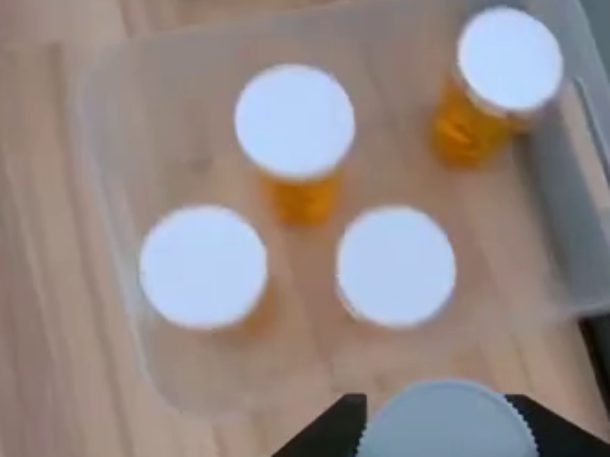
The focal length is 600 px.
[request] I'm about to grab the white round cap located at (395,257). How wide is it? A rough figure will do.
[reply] 0.04 metres
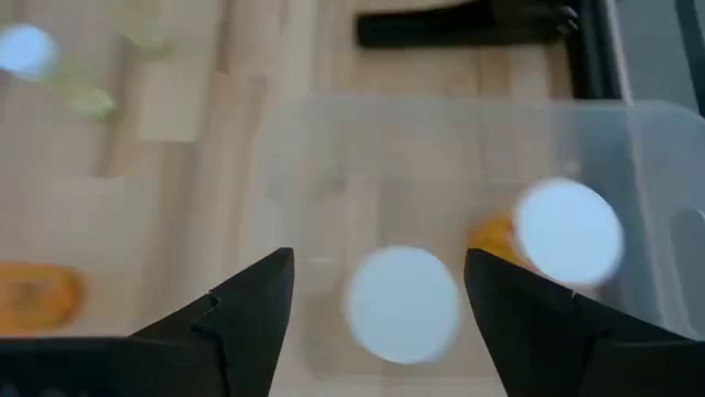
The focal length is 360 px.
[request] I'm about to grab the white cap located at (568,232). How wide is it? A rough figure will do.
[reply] 0.05 metres
